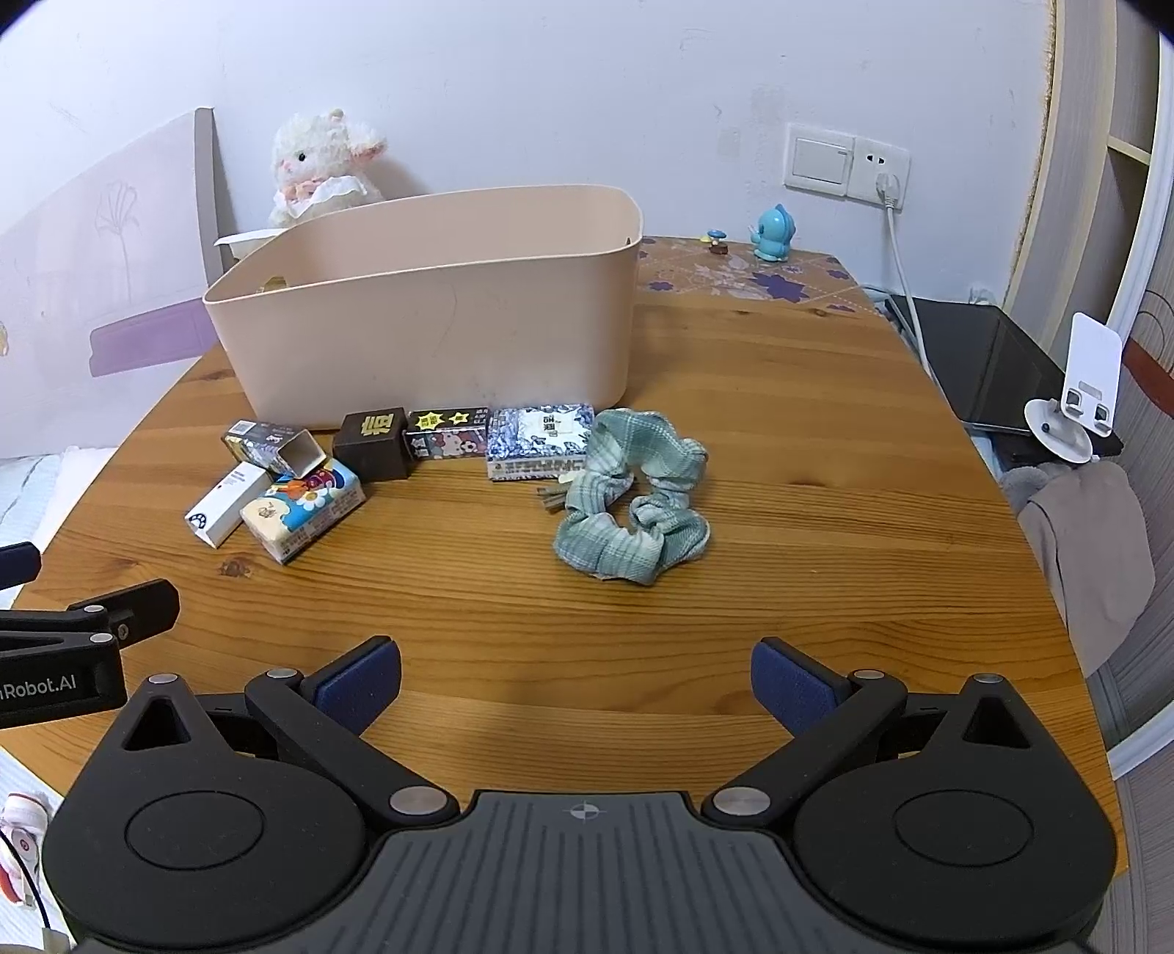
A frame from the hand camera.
- If a person looks straight into the lens, is the green scrunchie on their right side relative to the white plush lamb?
- no
- Were the wrist camera rolled upside down about its lens axis, would the blue figurine show up to the left or right of the white plush lamb?
- left
- Would the test x > width / 2 evaluate to true for the blue figurine?
- yes
